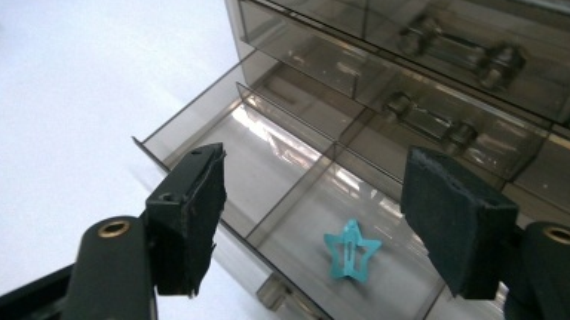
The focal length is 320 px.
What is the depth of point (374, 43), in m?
0.13
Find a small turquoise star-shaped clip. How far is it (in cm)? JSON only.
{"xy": [351, 239], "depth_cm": 14.9}
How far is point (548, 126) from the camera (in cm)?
9.9
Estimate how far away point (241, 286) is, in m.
0.14
